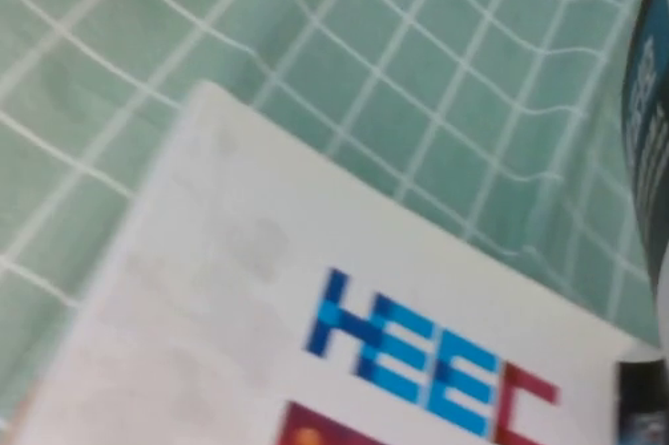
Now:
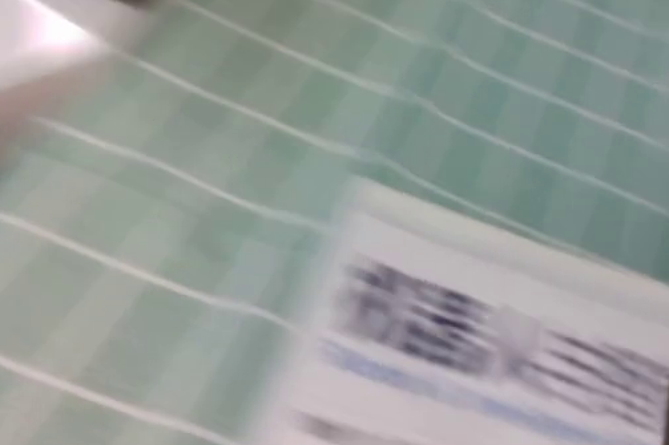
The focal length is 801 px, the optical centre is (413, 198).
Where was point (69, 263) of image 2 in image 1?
out of view
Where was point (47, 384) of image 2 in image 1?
out of view
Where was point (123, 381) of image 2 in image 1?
out of view
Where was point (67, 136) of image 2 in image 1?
out of view
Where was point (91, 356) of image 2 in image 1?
out of view
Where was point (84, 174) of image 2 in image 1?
out of view
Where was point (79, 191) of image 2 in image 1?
out of view
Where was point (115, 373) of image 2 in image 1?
out of view
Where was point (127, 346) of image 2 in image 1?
out of view
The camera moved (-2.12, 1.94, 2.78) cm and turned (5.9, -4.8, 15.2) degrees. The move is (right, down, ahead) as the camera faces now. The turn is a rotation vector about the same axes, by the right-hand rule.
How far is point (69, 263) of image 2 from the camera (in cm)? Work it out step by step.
Match in image 1: out of view, so can't triangulate
Depth by eye ≈ 32.2 cm
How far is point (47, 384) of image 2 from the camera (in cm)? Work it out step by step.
Match in image 1: out of view, so can't triangulate
Depth by eye ≈ 29.3 cm
